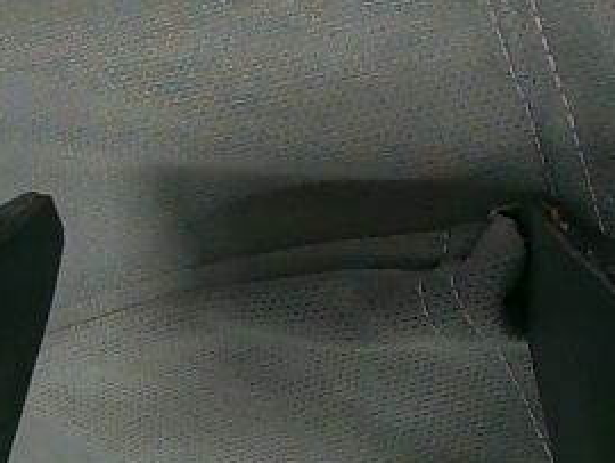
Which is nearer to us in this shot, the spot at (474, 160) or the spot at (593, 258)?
spot at (593, 258)
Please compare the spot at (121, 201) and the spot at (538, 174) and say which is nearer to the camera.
spot at (538, 174)
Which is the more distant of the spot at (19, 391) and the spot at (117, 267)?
spot at (117, 267)
